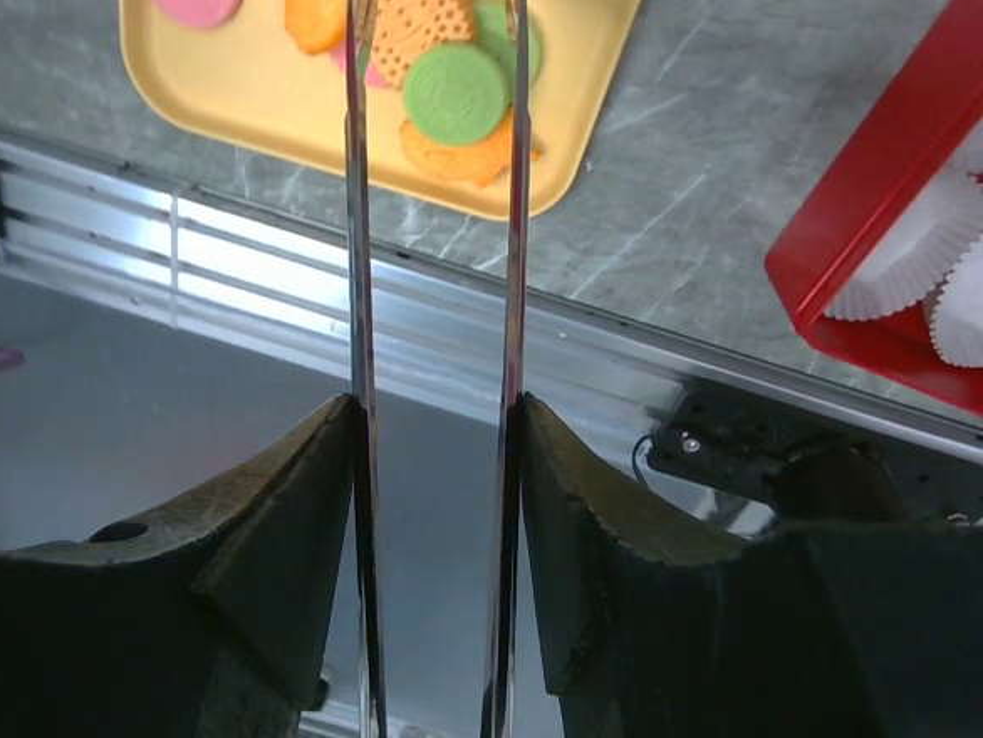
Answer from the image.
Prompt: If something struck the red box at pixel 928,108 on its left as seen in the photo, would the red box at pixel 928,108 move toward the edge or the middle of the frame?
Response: the edge

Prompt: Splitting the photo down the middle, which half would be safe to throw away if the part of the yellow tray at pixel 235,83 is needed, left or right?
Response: right

